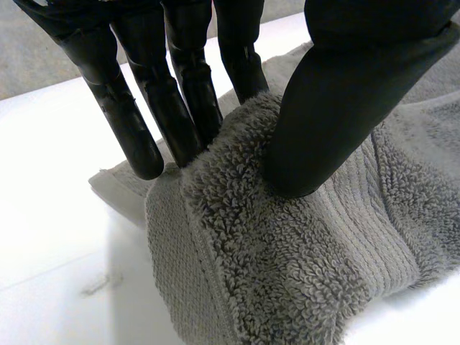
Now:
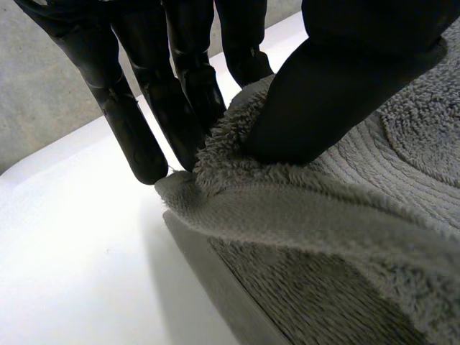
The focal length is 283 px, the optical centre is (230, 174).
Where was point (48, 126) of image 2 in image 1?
[20, 77]
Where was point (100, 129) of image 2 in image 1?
[74, 88]
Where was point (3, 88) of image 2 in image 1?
out of view
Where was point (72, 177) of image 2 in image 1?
[37, 129]
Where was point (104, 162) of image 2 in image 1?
[69, 120]
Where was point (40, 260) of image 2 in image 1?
out of view
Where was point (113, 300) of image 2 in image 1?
[53, 227]
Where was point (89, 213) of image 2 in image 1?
[46, 161]
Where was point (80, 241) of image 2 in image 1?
[34, 182]
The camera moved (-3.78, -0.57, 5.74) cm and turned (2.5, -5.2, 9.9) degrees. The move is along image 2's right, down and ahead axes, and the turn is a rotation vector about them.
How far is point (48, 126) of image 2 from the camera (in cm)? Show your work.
Match in image 1: (20, 77)
Lens distortion: small
Without the rotation = (20, 77) rotated by (-2.5, 5.2, -9.9) degrees = (48, 129)
Parallax in y = 129 - 126 = 3 px, too small to triangulate
Depth ≈ 56.0 cm
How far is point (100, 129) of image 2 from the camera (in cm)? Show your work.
Match in image 1: (74, 88)
Lens distortion: small
Without the rotation = (74, 88) rotated by (-2.5, 5.2, -9.9) degrees = (97, 129)
Parallax in x = 97 - 100 = -3 px, too small to triangulate
Depth ≈ 50.2 cm
